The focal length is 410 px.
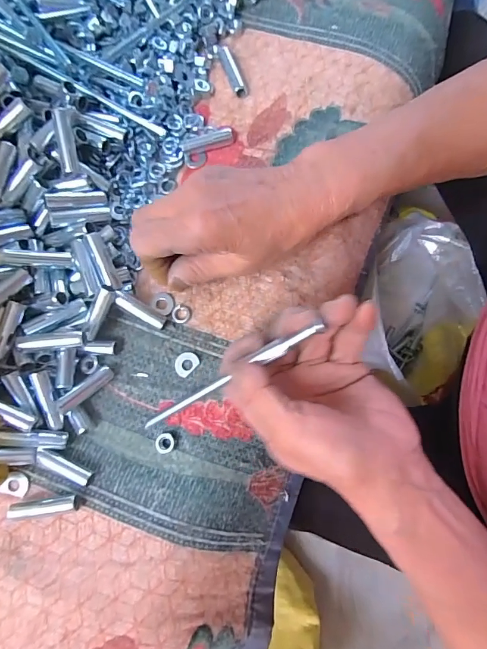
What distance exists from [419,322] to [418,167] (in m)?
0.51

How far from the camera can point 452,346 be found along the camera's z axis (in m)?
0.59

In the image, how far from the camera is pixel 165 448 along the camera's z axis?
282 mm

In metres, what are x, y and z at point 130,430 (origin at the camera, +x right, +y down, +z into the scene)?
(-0.079, 0.076, 0.292)

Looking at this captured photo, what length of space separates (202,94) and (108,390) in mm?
259

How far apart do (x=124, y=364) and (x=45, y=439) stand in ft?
0.23

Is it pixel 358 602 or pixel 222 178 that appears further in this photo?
pixel 358 602

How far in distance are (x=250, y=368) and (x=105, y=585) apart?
17.0cm

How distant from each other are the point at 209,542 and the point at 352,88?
36.6 cm

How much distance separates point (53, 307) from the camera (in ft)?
0.97

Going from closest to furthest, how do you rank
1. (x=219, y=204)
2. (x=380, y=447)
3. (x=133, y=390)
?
(x=380, y=447), (x=219, y=204), (x=133, y=390)

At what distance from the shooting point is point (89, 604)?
0.838ft

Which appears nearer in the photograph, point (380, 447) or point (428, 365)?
point (380, 447)

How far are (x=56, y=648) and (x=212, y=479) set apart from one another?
0.14 metres

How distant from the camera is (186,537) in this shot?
10.59 inches

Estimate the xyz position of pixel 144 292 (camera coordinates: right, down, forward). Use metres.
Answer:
(-0.075, -0.024, 0.322)

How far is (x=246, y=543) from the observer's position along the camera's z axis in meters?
0.30

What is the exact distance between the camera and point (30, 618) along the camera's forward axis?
0.26 m

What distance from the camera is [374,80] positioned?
342mm

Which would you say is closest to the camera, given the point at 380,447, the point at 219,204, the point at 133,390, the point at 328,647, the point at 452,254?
the point at 380,447

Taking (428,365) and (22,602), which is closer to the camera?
(22,602)

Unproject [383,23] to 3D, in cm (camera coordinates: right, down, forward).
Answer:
(12.0, -25.3, 35.1)

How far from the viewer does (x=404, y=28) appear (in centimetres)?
35.2
